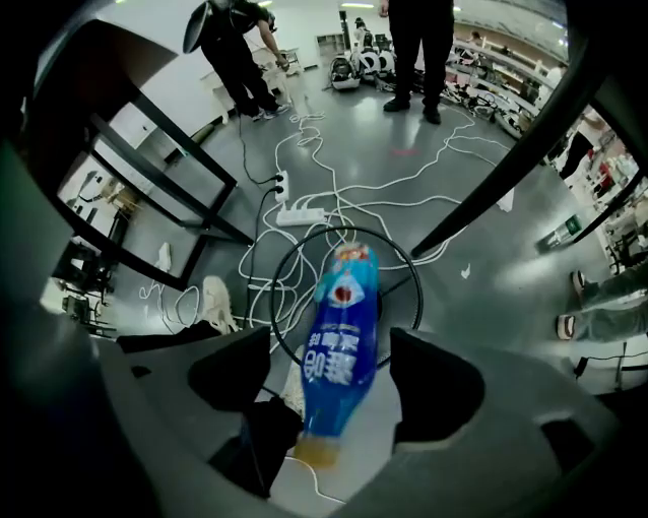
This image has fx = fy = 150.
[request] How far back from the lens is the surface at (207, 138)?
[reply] The camera is 1.488 m from the surface at (207, 138).
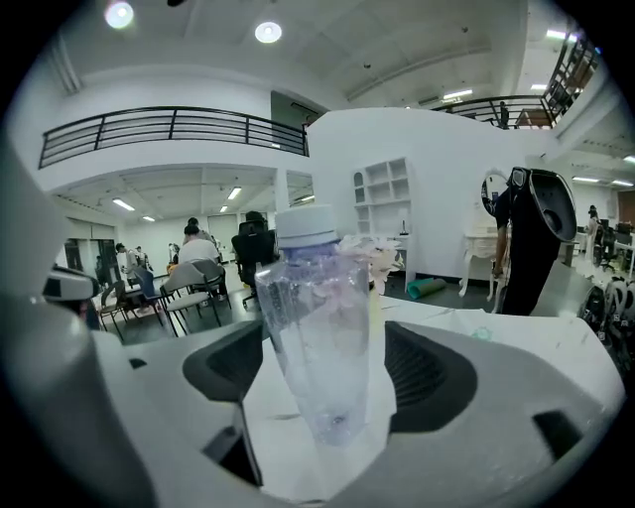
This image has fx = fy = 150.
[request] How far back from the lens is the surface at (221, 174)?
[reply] The camera is 2.876 m from the surface at (221, 174).
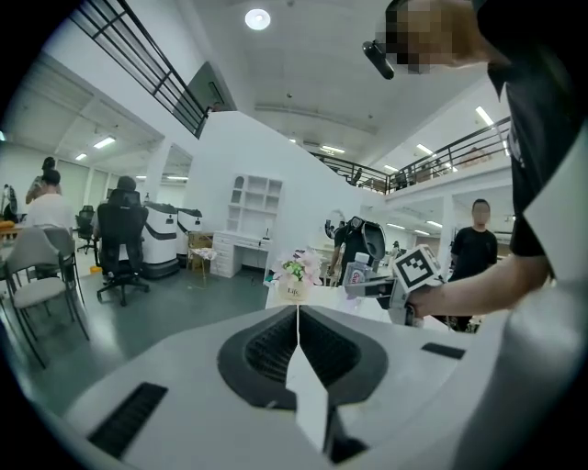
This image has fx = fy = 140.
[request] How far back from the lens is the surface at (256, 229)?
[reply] The camera is 2.640 m from the surface at (256, 229).
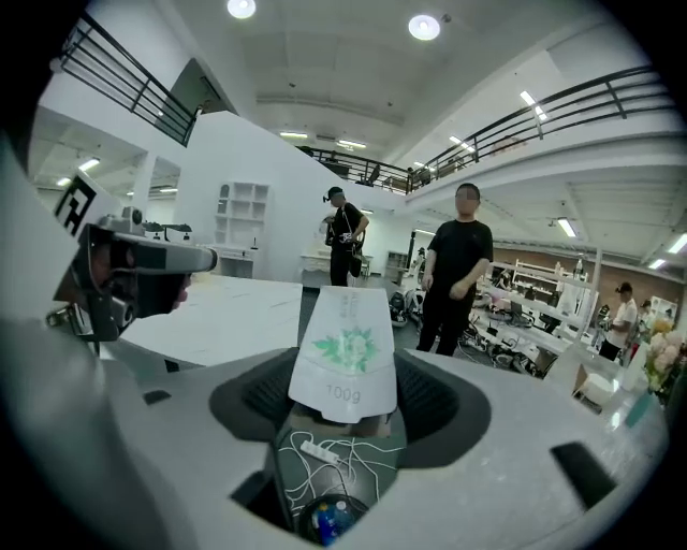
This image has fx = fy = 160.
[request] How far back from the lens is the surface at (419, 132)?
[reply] The camera is 4.056 m from the surface at (419, 132).
